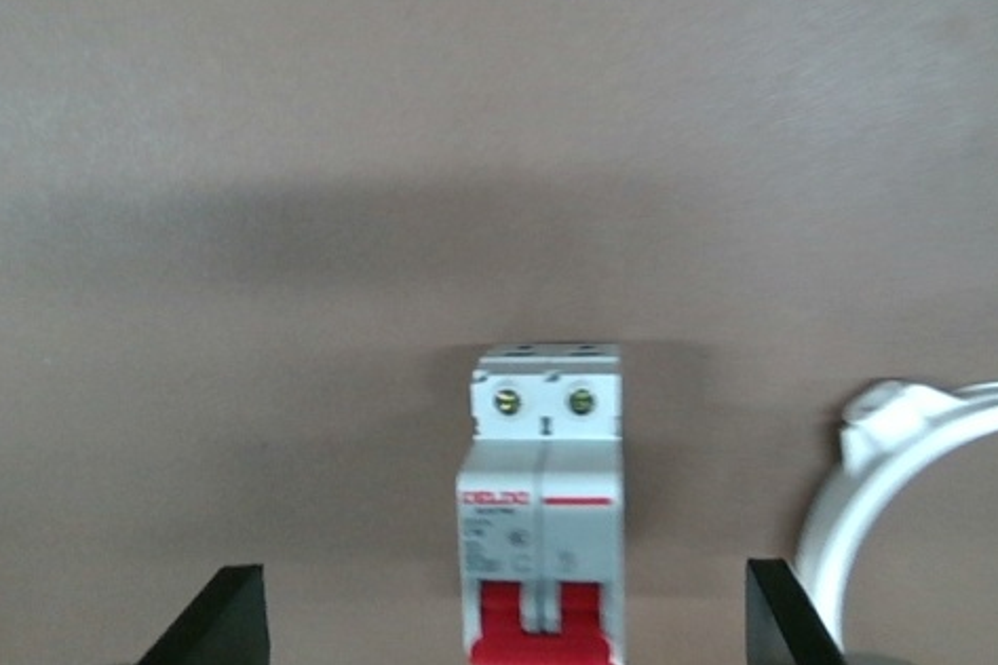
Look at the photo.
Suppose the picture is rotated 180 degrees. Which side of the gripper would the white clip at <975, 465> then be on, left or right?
Left

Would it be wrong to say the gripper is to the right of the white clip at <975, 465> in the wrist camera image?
Yes

